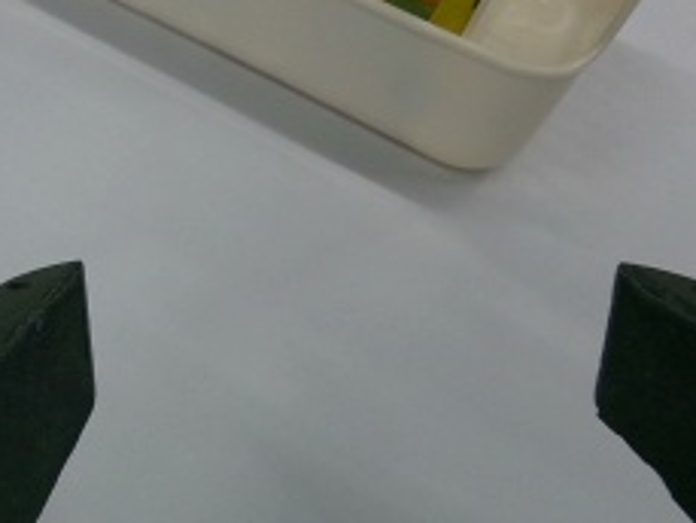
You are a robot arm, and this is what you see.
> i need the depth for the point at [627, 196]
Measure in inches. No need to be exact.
The point at [627, 196] has a depth from the camera of 9 inches.
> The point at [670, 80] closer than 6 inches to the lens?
No.
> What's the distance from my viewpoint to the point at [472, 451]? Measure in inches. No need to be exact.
The image puts the point at [472, 451] at a depth of 6 inches.
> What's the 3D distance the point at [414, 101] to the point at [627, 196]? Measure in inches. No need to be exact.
The point at [414, 101] and the point at [627, 196] sit about 3 inches from each other.
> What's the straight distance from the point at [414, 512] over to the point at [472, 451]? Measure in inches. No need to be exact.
The segment joining the point at [414, 512] and the point at [472, 451] has a length of 1 inch.
